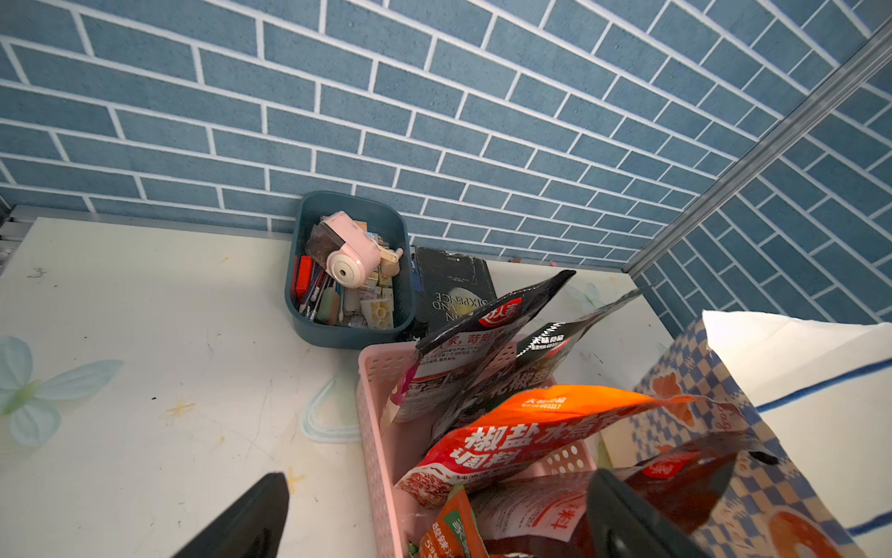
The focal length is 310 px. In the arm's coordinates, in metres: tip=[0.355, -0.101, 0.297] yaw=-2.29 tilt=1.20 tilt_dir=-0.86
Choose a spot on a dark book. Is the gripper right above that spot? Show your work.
Dark book: pixel (453, 290)
Where the gripper would land: (328, 551)
Offset right in the picture ≈ 0.130 m
Offset up in the picture ≈ 0.332 m
Picture right, in the arm's axes = (cos(yaw), sin(yaw)) = (cos(-2.29), sin(-2.29)) = (-0.659, -0.752)
Picture up, in the arm's axes = (-sin(yaw), cos(yaw)) = (0.752, -0.659)
Move = offset right · picture right + offset up · picture up = 0.130 · (-0.659, -0.752) + 0.332 · (0.752, -0.659) = (0.164, -0.317) m
Target = tip + move = (0.355, -0.101) + (0.164, -0.317) = (0.519, -0.418) m
Distance to move = √(0.164² + (-0.317)²) = 0.357 m
Lined up (within 0.02 m)? 0.357 ≥ 0.02, so no
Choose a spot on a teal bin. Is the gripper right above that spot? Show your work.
Teal bin: pixel (348, 333)
Where the gripper would land: (328, 551)
Offset right in the picture ≈ -0.026 m (measured parallel to the ground, though from here the point appears right of the landing spot)
Offset up in the picture ≈ 0.199 m
Picture right, in the arm's axes = (cos(yaw), sin(yaw)) = (cos(-2.29), sin(-2.29)) = (-0.659, -0.752)
Picture up, in the arm's axes = (-sin(yaw), cos(yaw)) = (0.752, -0.659)
Move = offset right · picture right + offset up · picture up = -0.026 · (-0.659, -0.752) + 0.199 · (0.752, -0.659) = (0.167, -0.112) m
Target = tip + move = (0.355, -0.101) + (0.167, -0.112) = (0.522, -0.213) m
Distance to move = √(0.167² + (-0.112)²) = 0.201 m
Lined up (within 0.02 m)? 0.201 ≥ 0.02, so no
